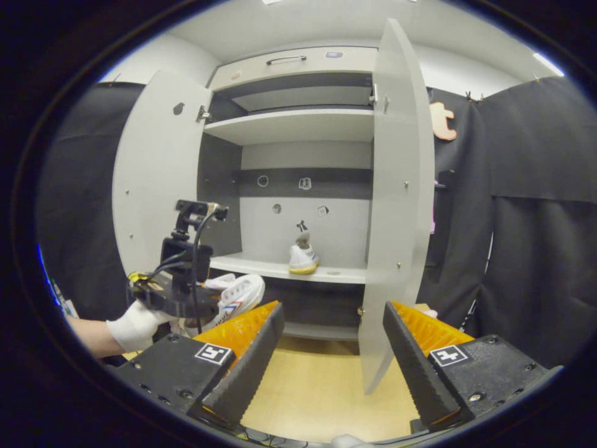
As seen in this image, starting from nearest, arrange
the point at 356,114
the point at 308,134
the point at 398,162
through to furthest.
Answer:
1. the point at 398,162
2. the point at 356,114
3. the point at 308,134

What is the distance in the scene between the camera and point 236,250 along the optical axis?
76.5 cm

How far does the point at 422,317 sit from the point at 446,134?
3.625 ft

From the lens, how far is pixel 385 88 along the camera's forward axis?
0.24 m

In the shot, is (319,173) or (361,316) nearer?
(361,316)

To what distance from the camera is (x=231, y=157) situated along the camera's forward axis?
67.3cm

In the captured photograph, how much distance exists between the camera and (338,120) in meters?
0.44

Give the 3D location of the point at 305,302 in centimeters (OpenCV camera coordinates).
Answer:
(1.7, 31.3, 65.2)

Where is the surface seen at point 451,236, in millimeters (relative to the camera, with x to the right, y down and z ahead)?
(785, 72, 805)

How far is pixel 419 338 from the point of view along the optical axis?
0.08m

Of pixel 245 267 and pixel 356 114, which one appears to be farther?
pixel 245 267

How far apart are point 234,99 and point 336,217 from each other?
0.61m

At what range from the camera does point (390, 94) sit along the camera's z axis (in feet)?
0.70

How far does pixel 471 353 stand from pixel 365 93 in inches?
27.56

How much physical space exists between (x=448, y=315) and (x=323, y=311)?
36.94 inches

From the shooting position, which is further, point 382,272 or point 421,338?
point 382,272

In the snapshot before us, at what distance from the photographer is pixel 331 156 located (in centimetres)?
66.9

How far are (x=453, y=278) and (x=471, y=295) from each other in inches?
9.42

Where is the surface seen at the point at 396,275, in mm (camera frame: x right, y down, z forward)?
(113, 70, 206)

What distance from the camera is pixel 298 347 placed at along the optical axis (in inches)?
21.54

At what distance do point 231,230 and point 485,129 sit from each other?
1392 millimetres

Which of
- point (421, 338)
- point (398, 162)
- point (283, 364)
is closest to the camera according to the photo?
point (421, 338)

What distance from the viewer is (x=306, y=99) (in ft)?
1.87
